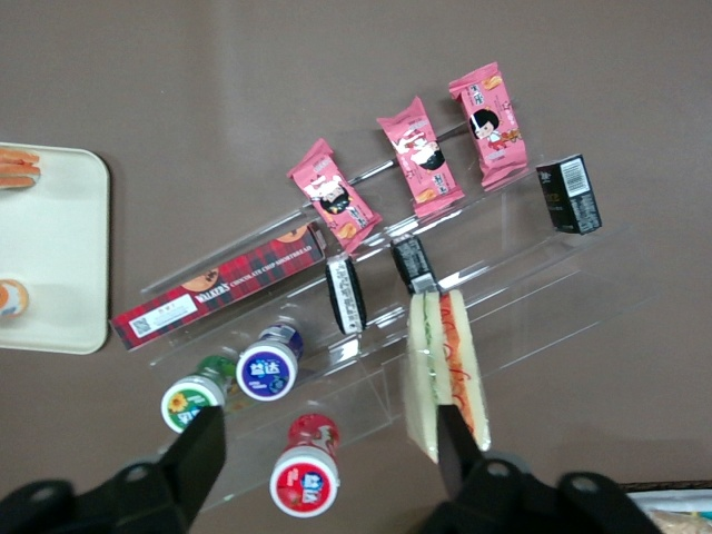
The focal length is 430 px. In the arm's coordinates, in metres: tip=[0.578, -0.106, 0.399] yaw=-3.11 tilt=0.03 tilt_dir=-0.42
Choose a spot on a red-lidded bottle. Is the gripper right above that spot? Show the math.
Red-lidded bottle: at (306, 475)
Going straight down, the gripper lands at: (359, 289)
Error right in the image ≈ -0.042 m
Error up in the image ≈ -0.139 m
Image right, in the arm's axes = (cos(yaw), sin(yaw)) = (cos(-3.11), sin(-3.11)) = (-1.000, -0.032)
Image up, in the arm's axes = (-sin(yaw), cos(yaw)) = (0.032, -1.000)
Move = error right · image right + error up · image up = -0.042 · (-1.000, -0.032) + (-0.139) · (0.032, -1.000) = (0.038, 0.140) m
New position = tip + move = (0.578, -0.106) + (0.038, 0.140) = (0.616, 0.034) m
Length of the move = √(0.038² + 0.140²) = 0.145 m
Lined up (within 0.02 m)? 0.145 ≥ 0.02, so no
